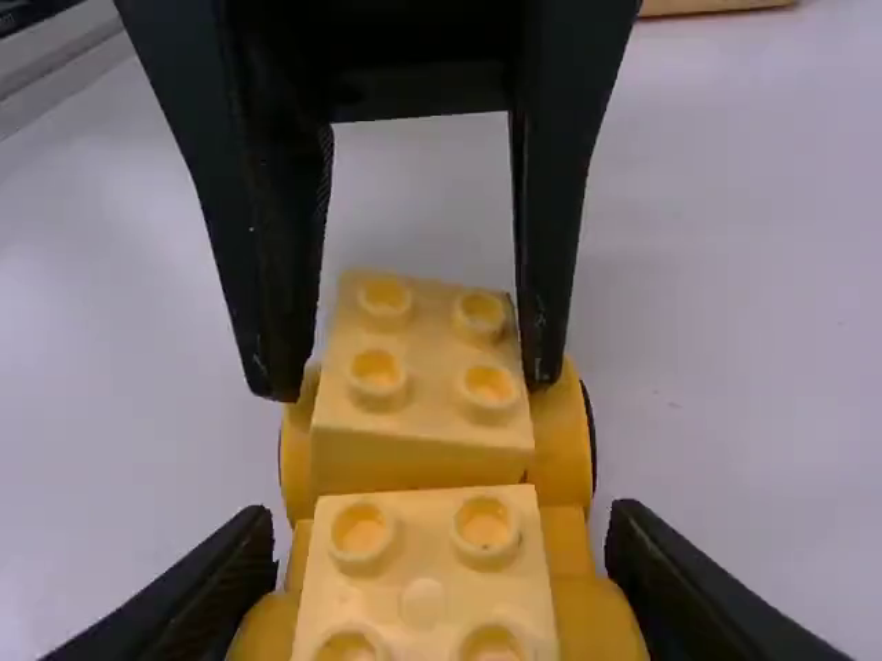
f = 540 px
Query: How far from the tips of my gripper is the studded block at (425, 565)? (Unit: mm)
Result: Something like 27 mm.
